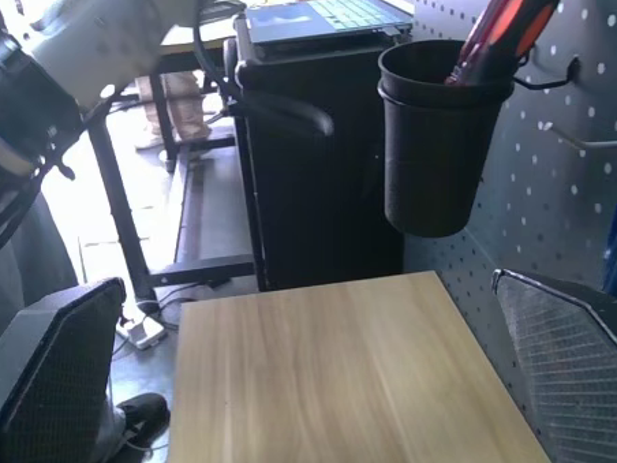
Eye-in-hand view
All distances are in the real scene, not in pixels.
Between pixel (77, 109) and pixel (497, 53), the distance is two hundred forty-two millimetres.
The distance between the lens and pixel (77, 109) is two hundred seventy-eight millimetres.
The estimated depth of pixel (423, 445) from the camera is four hundred twelve millimetres.
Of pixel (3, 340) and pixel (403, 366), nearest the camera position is pixel (3, 340).
